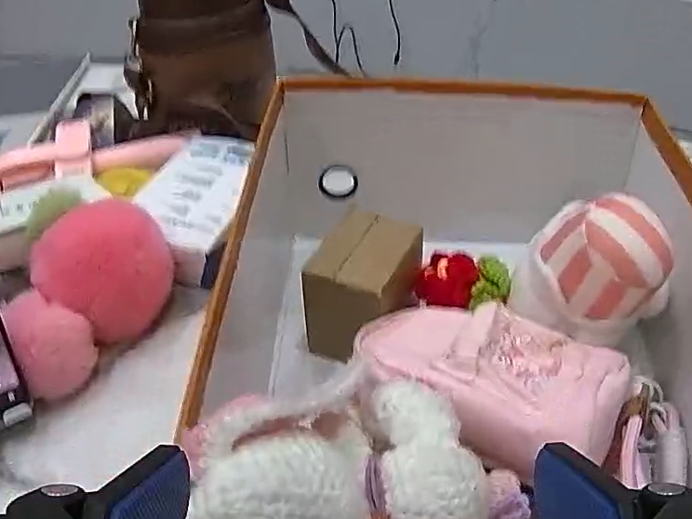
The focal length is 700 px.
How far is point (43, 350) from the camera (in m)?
0.323
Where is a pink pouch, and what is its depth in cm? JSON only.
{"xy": [493, 378], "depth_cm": 27.4}
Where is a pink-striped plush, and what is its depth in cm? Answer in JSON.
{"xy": [605, 266], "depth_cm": 28.7}
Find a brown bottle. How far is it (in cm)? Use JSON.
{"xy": [200, 43], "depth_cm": 47.6}
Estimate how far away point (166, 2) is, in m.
0.460
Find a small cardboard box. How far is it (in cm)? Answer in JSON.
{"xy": [363, 285], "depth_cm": 32.8}
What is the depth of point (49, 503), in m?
0.091
